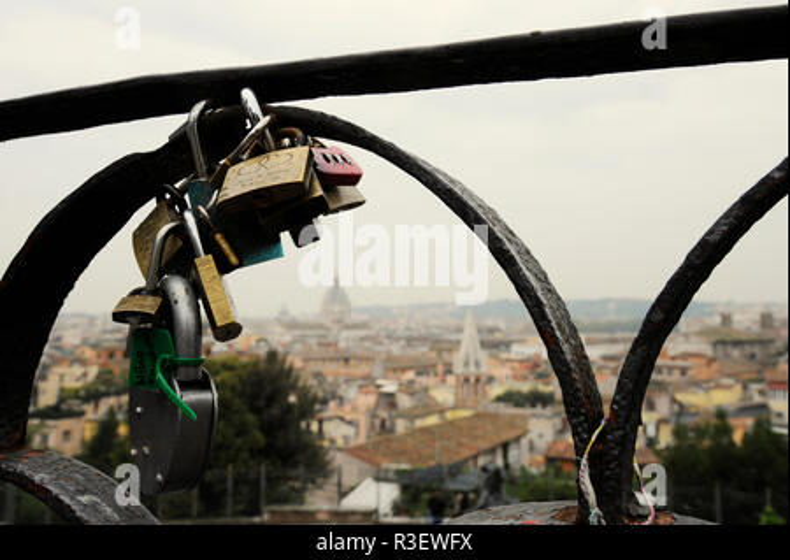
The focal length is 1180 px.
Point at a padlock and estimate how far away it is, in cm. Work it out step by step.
Position in the image: (171, 394)
Edges: (169, 490), (172, 274)
Size in the image = √((172 − 169)² + (490 − 274)²) = 216 px
True size ≈ 11.0 cm
Distance from the camera = focal length × true size ÷ size in the image = 1180 × 11.0 ÷ 216 = 60.1 cm
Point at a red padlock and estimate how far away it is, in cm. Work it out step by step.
Position in the image: (336, 167)
Edges: (313, 151), (359, 181)
Size in the image = √((359 − 313)² + (181 − 151)²) = 55 px
True size ≈ 2.8 cm
Distance from the camera = focal length × true size ÷ size in the image = 1180 × 2.8 ÷ 55 = 60.1 cm
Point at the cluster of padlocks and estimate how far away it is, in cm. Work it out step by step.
Position in the image: (197, 271)
Edges: (141, 488), (271, 116)
Size in the image = √((271 − 141)² + (488 − 116)²) = 394 px
True size ≈ 20.4 cm
Distance from the camera = focal length × true size ÷ size in the image = 1180 × 20.4 ÷ 394 = 61.1 cm
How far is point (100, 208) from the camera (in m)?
0.697
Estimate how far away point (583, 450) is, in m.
0.522
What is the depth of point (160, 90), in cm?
65.8
